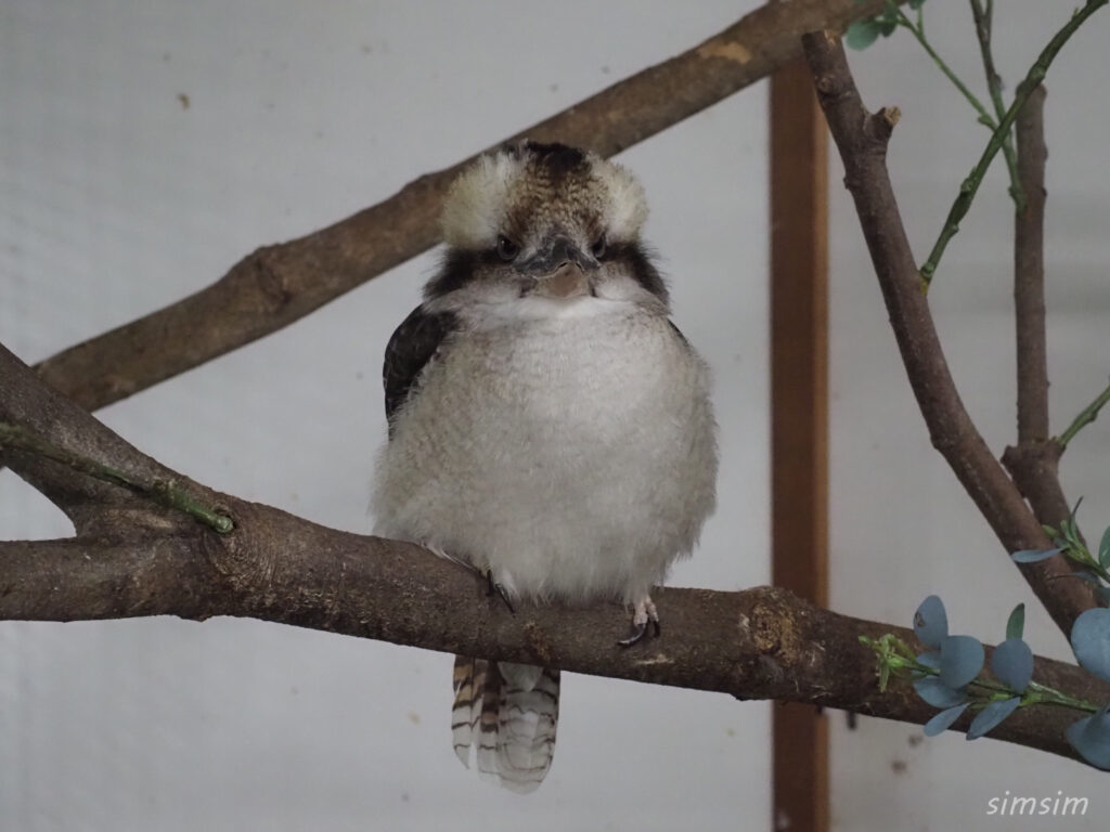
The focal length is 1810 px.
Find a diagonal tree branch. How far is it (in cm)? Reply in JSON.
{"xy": [923, 329], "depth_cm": 115.8}
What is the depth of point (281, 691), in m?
1.66
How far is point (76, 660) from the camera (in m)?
1.62
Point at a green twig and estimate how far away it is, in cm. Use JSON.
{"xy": [992, 690], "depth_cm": 87.6}
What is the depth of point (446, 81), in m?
1.65
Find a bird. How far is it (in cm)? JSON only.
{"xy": [544, 420], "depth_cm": 108.1}
